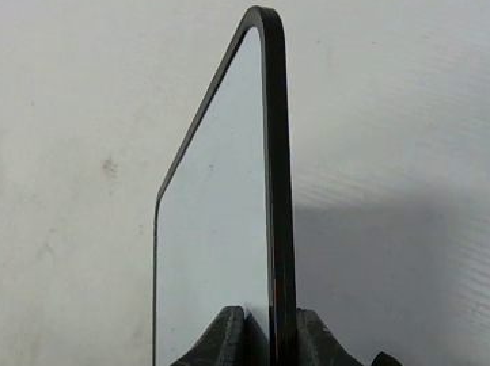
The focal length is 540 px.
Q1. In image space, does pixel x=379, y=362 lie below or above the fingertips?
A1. Below.

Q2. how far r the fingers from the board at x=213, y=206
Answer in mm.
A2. Approximately 50mm.

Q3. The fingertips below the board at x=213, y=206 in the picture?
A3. Yes.

